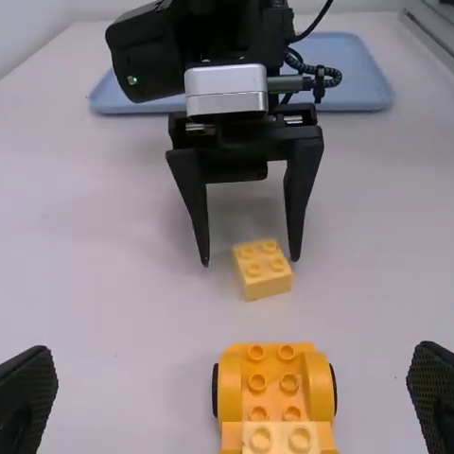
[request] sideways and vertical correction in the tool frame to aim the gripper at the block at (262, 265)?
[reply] Go 0.8 in right and 2.2 in down.
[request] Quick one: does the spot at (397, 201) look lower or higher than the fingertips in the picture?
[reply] The spot at (397, 201) is higher in the picture.
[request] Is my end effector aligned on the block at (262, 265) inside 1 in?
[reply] Nope
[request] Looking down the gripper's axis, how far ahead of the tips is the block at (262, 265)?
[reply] 5.6 in from the fingertips.
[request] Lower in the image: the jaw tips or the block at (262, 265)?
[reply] In the image, the jaw tips appear lower than the block at (262, 265).
